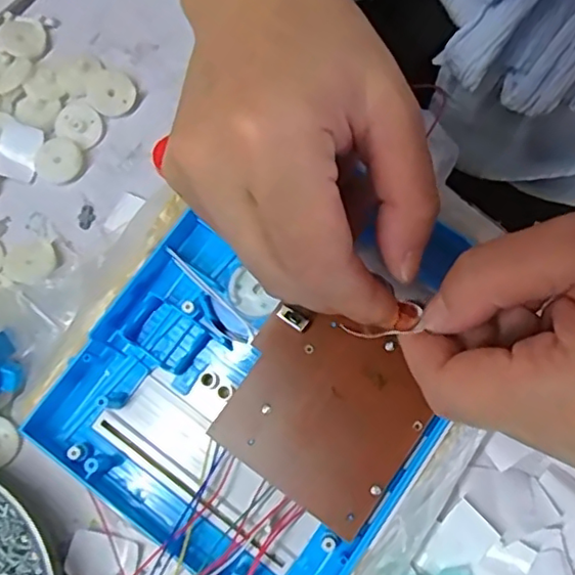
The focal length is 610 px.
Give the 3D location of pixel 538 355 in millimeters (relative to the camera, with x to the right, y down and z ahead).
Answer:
(69, 19, 164)

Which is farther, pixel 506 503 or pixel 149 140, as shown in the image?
pixel 149 140

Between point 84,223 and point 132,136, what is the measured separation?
0.169ft

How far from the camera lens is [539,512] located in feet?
0.820

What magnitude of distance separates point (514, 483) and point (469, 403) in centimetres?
10.5

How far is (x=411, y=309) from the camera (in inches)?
8.28

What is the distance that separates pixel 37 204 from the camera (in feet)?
1.020

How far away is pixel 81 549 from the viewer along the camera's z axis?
0.267 m

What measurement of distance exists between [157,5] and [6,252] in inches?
6.07

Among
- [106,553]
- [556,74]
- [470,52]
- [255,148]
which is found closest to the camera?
[255,148]

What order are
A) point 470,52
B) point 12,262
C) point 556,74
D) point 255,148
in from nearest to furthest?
1. point 255,148
2. point 556,74
3. point 470,52
4. point 12,262

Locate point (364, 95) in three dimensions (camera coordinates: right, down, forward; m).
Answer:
(0.024, -0.058, 0.183)

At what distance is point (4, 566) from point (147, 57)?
25.2cm

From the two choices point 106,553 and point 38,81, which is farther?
point 38,81

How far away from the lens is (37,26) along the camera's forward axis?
1.080ft

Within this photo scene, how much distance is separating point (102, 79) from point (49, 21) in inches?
2.02

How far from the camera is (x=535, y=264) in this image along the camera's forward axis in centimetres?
17.5

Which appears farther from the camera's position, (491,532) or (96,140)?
(96,140)

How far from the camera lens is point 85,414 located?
9.85 inches

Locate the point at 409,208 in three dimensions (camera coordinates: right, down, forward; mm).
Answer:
(39, -25, 191)

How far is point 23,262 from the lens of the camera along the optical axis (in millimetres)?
298

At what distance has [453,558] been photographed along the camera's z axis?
0.831 ft

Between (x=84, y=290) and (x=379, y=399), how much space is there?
0.145 meters
